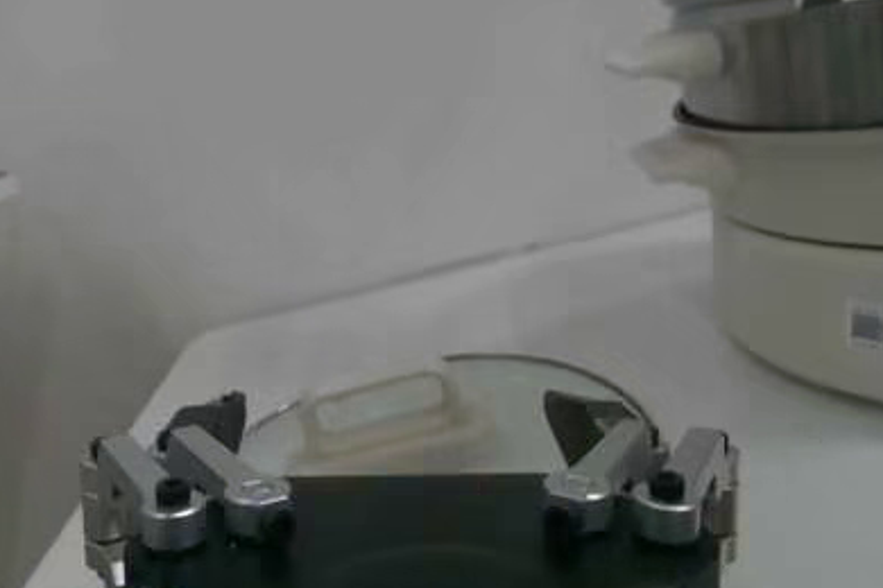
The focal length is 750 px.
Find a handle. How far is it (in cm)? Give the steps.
Pixel: (680, 55)
Opposite edges: (607, 57), (723, 57)
Size in pixels = 723 - 607 = 116 px
Real size: about 6.3 cm
Distance from the camera = focal length * real size / size in pixels = 750 * 6.3 / 116 = 40.7 cm
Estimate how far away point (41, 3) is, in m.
0.726
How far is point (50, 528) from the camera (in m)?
0.874
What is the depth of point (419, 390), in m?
0.437
